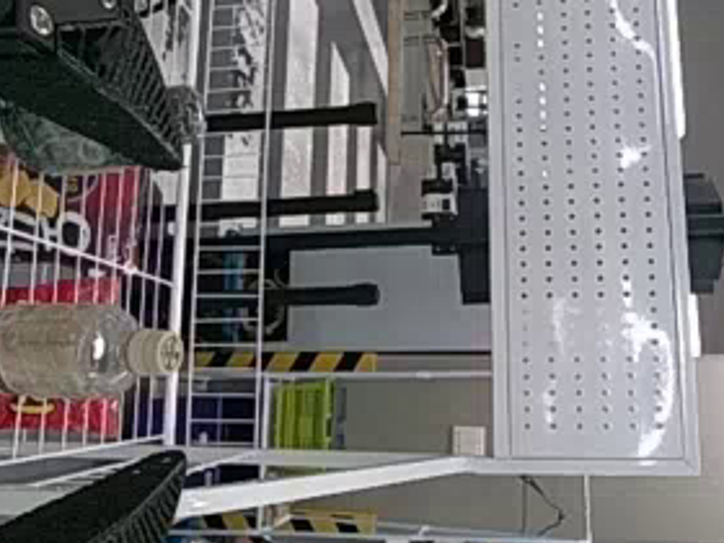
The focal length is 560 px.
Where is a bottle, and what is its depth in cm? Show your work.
Position in the image: (53, 352)
Opposite edges: (77, 306), (77, 396)
Size in the image = 396 - 306 = 90 px
Actual size ≈ 5.8 cm
Depth = focal length * actual size / size in the image = 560 * 5.8 / 90 = 36.1 cm
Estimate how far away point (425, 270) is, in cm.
231.7
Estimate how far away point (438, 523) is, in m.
2.104
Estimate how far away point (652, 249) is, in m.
0.552
